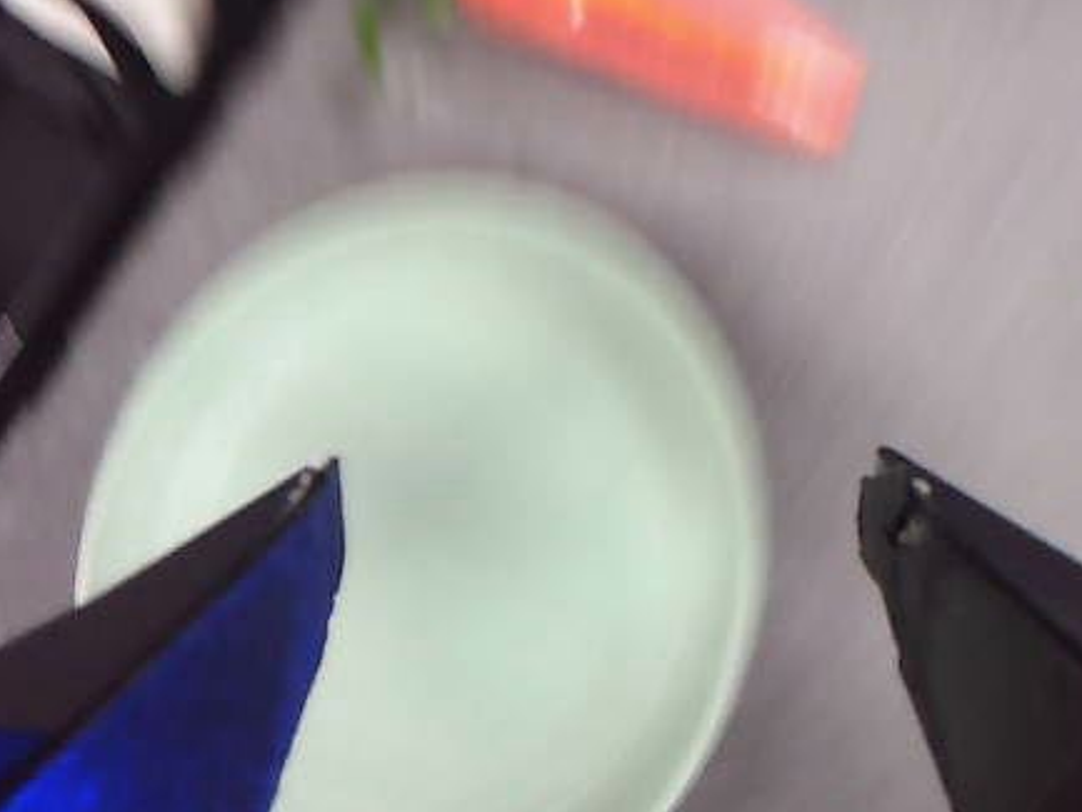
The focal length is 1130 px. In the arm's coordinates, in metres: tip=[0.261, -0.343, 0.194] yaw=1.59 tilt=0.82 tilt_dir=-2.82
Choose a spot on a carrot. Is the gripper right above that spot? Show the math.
Carrot: pixel (650, 1)
Going straight down, the gripper lands at: (828, 639)
Error right in the image ≈ -0.032 m
Error up in the image ≈ 0.180 m
Image right, in the arm's axes = (cos(yaw), sin(yaw)) = (cos(1.59), sin(1.59)) = (-0.019, 1.000)
Image up, in the arm's axes = (-sin(yaw), cos(yaw)) = (-1.000, -0.019)
Move = error right × image right + error up × image up = -0.032 × (-0.019, 1.000) + 0.180 × (-1.000, -0.019) = (-0.179, -0.035) m
Target = tip + move = (0.261, -0.343) + (-0.179, -0.035) = (0.082, -0.378) m
Length of the move = √((-0.179)² + (-0.035)²) = 0.182 m
Lined up (within 0.02 m)? 0.182 ≥ 0.02, so no
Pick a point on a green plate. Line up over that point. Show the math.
Green plate: pixel (423, 508)
Going straight down, the gripper lands at: (828, 639)
Error right in the image ≈ -0.116 m
Error up in the image ≈ 0.041 m
Image right, in the arm's axes = (cos(yaw), sin(yaw)) = (cos(1.59), sin(1.59)) = (-0.019, 1.000)
Image up, in the arm's axes = (-sin(yaw), cos(yaw)) = (-1.000, -0.019)
Move = error right × image right + error up × image up = -0.116 × (-0.019, 1.000) + 0.041 × (-1.000, -0.019) = (-0.039, -0.117) m
Target = tip + move = (0.261, -0.343) + (-0.039, -0.117) = (0.222, -0.460) m
Length of the move = √((-0.039)² + (-0.117)²) = 0.123 m
Already lined up (within 0.02 m)? 0.123 ≥ 0.02, so no
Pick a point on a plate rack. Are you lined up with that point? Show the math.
Plate rack: pixel (13, 186)
Going straight down, the gripper lands at: (828, 639)
Error right in the image ≈ -0.275 m
Error up in the image ≈ 0.164 m
Image right, in the arm's axes = (cos(yaw), sin(yaw)) = (cos(1.59), sin(1.59)) = (-0.019, 1.000)
Image up, in the arm's axes = (-sin(yaw), cos(yaw)) = (-1.000, -0.019)
Move = error right × image right + error up × image up = -0.275 × (-0.019, 1.000) + 0.164 × (-1.000, -0.019) = (-0.159, -0.278) m
Target = tip + move = (0.261, -0.343) + (-0.159, -0.278) = (0.102, -0.621) m
Length of the move = √((-0.159)² + (-0.278)²) = 0.320 m
Lined up (within 0.02 m)? 0.320 ≥ 0.02, so no
